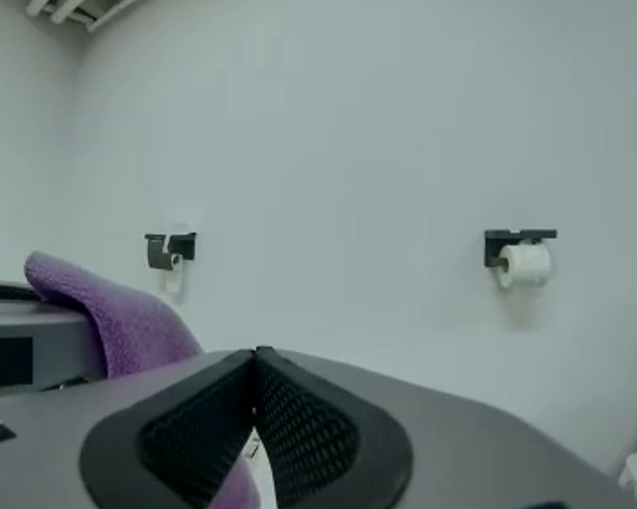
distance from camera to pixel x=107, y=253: 107.3 centimeters
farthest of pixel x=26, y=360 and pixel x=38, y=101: pixel x=38, y=101
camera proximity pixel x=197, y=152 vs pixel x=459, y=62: pixel x=459, y=62
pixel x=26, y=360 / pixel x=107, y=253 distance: 136.0 centimeters
